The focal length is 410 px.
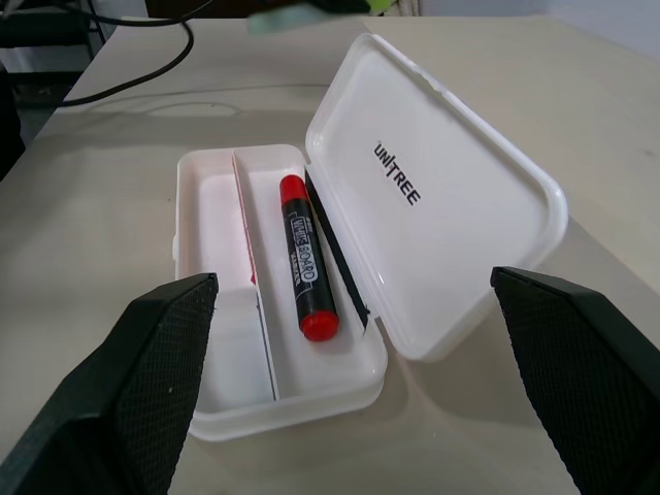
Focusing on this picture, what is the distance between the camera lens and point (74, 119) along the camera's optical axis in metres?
0.326

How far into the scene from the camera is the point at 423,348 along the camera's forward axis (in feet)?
0.444

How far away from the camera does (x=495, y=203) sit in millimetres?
126

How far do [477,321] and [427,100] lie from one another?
0.095m

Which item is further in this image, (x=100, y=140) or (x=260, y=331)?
(x=100, y=140)

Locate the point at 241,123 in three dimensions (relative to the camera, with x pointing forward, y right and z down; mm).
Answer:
(337, -69, -104)

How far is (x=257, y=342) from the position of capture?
0.164m

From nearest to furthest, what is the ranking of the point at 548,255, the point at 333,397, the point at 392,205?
1. the point at 548,255
2. the point at 333,397
3. the point at 392,205

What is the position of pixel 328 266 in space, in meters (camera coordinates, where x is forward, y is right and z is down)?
(0.196, 0.002, 0.009)

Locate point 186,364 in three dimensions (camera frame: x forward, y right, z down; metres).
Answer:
(0.079, -0.027, 0.022)

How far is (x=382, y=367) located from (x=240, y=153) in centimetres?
16.6

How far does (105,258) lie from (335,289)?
0.118 m

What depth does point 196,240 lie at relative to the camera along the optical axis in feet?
0.687

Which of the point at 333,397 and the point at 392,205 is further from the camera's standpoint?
the point at 392,205

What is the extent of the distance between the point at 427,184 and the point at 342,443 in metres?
0.098

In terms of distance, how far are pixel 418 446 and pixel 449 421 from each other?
0.015m

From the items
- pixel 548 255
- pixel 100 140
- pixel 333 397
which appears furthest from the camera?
pixel 100 140

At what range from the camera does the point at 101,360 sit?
0.198 feet

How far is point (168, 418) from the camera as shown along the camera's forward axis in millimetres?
70

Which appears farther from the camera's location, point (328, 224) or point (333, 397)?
point (328, 224)

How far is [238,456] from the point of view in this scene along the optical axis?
0.423 feet

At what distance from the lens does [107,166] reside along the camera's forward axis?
0.273 metres

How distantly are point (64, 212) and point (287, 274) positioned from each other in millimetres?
141
